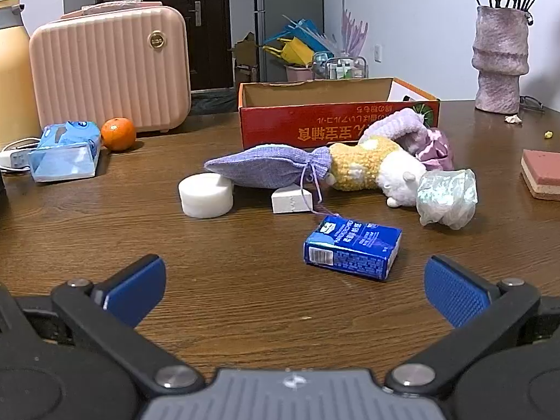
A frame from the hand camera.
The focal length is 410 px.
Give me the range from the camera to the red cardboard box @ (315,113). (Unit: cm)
About 61.6 centimeters.
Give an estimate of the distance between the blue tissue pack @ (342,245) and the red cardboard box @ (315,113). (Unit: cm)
About 32.0 centimeters.
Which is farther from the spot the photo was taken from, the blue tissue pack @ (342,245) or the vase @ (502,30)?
The vase.
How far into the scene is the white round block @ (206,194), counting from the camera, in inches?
About 16.8 inches.
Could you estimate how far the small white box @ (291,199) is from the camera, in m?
About 0.433 meters.
